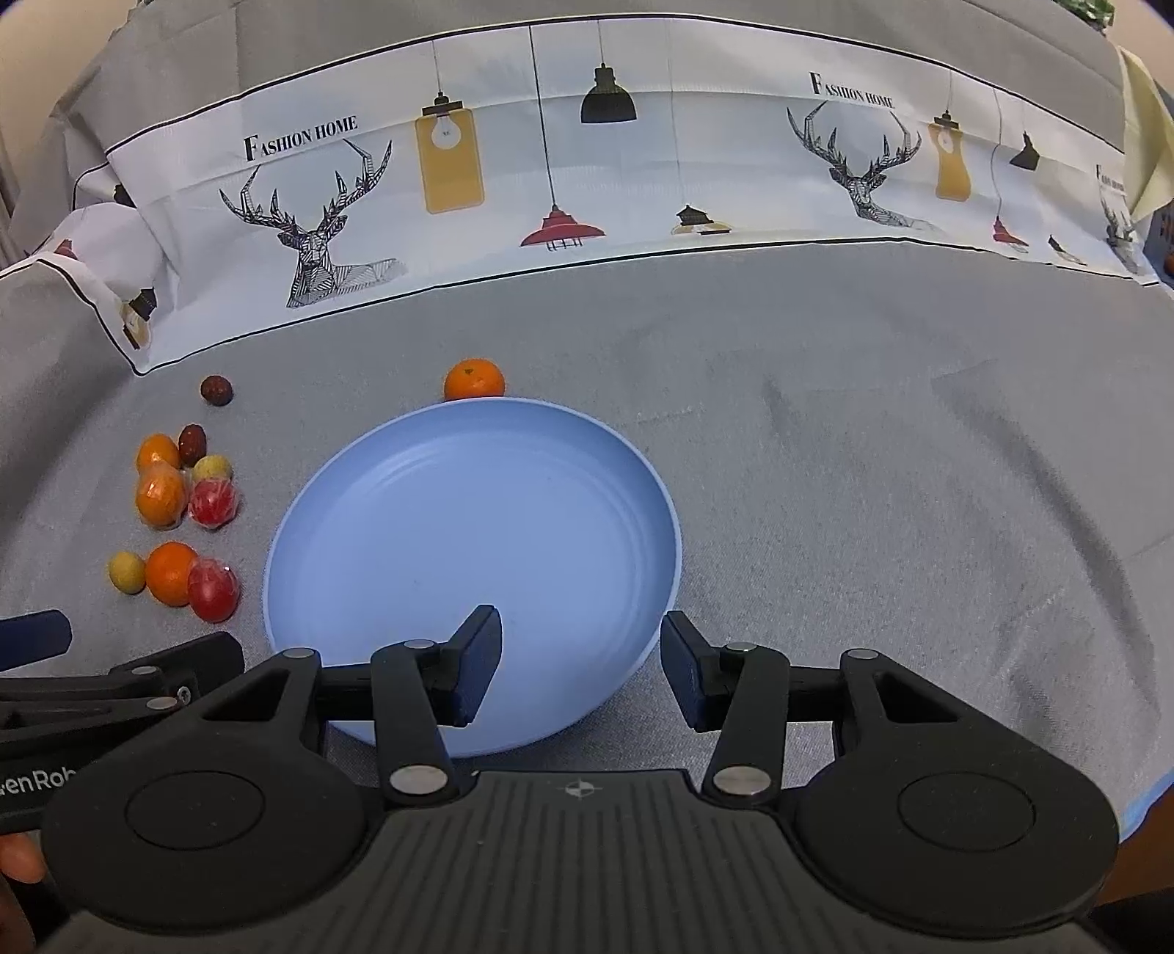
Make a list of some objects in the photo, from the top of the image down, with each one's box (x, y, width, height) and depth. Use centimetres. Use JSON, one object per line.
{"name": "orange fruit", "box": [443, 358, 63, 43], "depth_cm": 32.8}
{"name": "dark brown date", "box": [200, 375, 33, 32], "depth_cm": 36.0}
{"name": "blue plate", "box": [263, 398, 418, 359], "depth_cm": 28.0}
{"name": "dark brown date", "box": [178, 423, 29, 44], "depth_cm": 32.3}
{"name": "orange fruit", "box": [136, 433, 45, 40], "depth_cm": 30.6}
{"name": "yellow fruit", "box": [192, 454, 41, 28], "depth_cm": 30.0}
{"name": "orange fruit", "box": [135, 463, 53, 66], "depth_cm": 27.6}
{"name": "orange fruit", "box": [145, 541, 53, 67], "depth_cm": 24.3}
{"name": "yellow fruit", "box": [107, 551, 39, 44], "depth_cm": 24.7}

